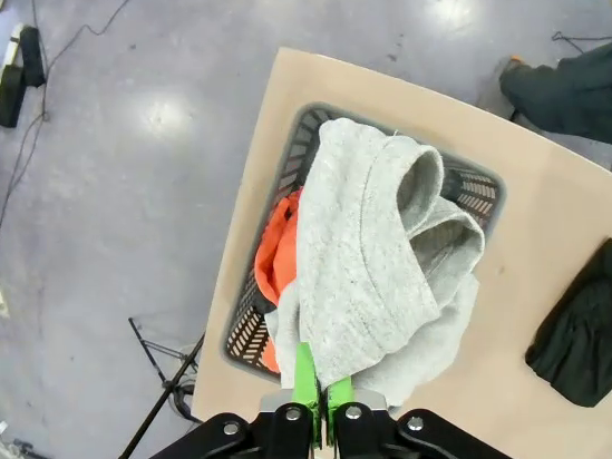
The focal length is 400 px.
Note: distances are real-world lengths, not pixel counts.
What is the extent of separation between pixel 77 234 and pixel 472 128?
5.240 ft

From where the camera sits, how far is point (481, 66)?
48.50 inches

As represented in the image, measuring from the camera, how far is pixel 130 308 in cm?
158.4

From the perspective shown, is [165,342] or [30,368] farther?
[30,368]

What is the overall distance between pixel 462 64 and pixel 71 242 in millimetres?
1698

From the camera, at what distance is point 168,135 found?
139.6 centimetres

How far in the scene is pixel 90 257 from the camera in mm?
1550

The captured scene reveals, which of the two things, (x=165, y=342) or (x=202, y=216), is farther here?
(x=165, y=342)

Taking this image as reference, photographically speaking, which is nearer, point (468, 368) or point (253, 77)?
point (468, 368)

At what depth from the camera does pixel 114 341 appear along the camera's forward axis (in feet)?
5.38

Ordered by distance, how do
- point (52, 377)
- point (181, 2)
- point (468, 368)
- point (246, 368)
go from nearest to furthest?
1. point (246, 368)
2. point (468, 368)
3. point (181, 2)
4. point (52, 377)

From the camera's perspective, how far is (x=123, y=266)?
1542mm

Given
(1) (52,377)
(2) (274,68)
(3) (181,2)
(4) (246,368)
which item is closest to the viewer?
(4) (246,368)

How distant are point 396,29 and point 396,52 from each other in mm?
85

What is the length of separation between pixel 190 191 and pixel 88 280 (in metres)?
0.65

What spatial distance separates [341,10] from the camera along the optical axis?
123.5 cm

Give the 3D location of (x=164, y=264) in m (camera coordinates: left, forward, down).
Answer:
(0.558, 1.518, 0.136)

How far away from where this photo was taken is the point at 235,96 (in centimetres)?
134.2

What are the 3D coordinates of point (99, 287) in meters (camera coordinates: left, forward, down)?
(0.895, 1.580, 0.249)

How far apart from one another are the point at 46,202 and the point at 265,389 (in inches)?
57.72

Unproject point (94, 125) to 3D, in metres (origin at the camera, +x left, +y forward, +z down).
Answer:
(0.840, 1.413, -0.417)

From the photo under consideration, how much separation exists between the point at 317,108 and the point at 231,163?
1.07 m

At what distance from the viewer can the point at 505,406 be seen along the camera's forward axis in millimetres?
559
